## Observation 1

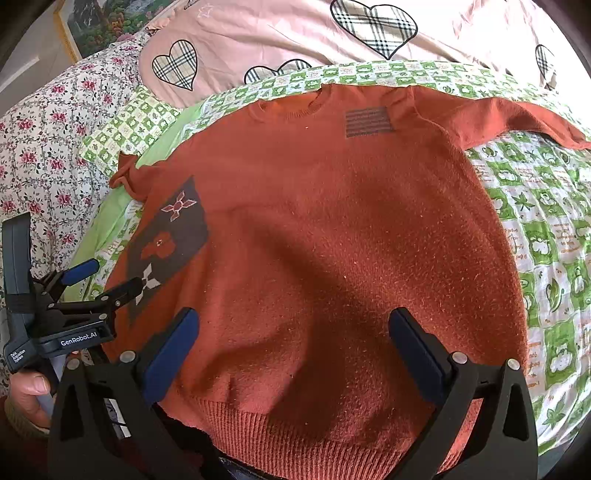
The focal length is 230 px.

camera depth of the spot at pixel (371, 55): 392 millimetres.
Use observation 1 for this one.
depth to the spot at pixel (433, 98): 258 millimetres.
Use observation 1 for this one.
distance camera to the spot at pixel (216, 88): 556 millimetres.
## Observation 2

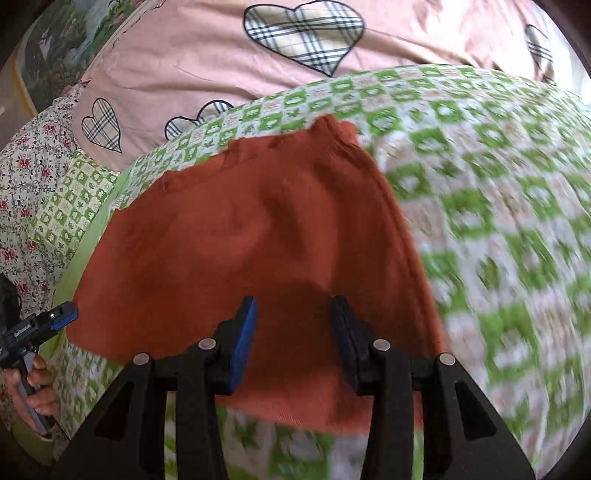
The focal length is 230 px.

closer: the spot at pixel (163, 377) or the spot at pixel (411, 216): The spot at pixel (163, 377).
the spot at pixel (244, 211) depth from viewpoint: 210 millimetres.
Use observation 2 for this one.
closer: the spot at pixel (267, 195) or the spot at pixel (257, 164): The spot at pixel (267, 195).
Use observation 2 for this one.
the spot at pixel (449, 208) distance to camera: 135 millimetres.
